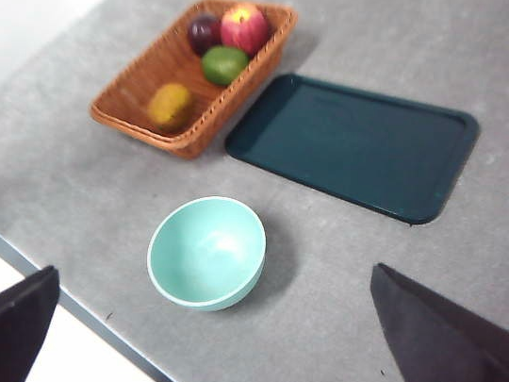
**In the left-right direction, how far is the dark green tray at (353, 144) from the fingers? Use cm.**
right by 16.7 cm

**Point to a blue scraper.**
I don't see a blue scraper.

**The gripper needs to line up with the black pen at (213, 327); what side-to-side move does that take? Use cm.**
I don't see the black pen anywhere in the frame.

